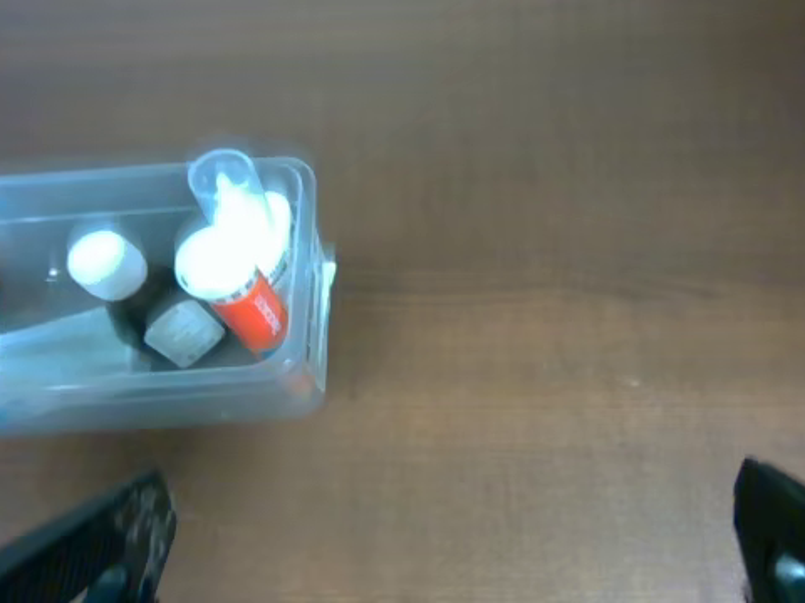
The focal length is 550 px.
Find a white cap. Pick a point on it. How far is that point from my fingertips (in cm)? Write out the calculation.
Where the fingertips would meet: pixel (430, 499), depth: about 9.5 cm
White cap: pixel (106, 260), depth: about 26.2 cm
Forward = object depth - fingertip depth = 26.2 - 9.5 = 16.7 cm
Right of the fingertips: about -15.7 cm
Down from the fingertips: about -5.4 cm
Total distance = sqrt(forward^2 + right^2 + down^2) = sqrt(16.7^2 + (-15.7)^2 + (-5.4)^2) = 23.5 cm
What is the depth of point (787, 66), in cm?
46.8
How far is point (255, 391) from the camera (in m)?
0.267
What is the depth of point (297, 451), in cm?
33.0
